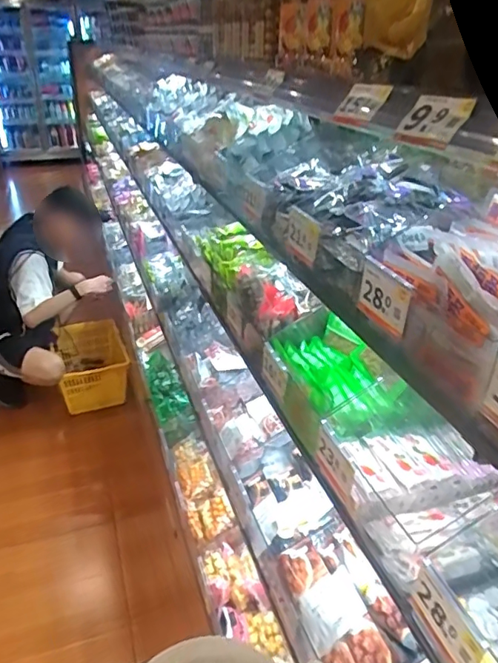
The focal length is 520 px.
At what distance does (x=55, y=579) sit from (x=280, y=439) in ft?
3.762

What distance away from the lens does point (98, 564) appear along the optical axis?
71.54 inches

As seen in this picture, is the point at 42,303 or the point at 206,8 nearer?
the point at 206,8

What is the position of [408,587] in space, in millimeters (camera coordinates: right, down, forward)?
(170, 274, 561)

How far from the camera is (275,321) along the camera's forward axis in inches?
38.13

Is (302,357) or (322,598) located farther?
(302,357)

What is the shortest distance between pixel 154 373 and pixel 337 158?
1.089 metres

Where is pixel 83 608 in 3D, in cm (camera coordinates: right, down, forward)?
(-53.6, 89.8, 169.3)

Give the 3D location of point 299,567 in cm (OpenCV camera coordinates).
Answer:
(7.4, 34.9, 77.3)

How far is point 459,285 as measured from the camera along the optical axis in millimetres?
527

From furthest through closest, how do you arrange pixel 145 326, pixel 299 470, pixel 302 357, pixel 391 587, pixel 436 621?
pixel 145 326, pixel 299 470, pixel 302 357, pixel 391 587, pixel 436 621

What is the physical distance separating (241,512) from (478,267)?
2.099 feet

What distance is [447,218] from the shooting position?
0.697 m

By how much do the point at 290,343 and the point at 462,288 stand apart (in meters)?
0.479

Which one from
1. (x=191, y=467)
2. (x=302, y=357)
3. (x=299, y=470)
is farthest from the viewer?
(x=191, y=467)

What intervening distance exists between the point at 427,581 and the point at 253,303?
629mm

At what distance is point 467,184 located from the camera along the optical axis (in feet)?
3.796

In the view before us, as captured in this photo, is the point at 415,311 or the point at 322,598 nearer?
the point at 415,311

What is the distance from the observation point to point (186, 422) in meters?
1.610

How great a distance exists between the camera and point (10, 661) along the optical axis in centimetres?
146.7

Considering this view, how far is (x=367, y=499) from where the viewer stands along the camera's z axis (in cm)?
64.7

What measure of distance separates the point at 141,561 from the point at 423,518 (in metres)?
1.414

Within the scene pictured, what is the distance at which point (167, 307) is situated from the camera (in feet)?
6.123
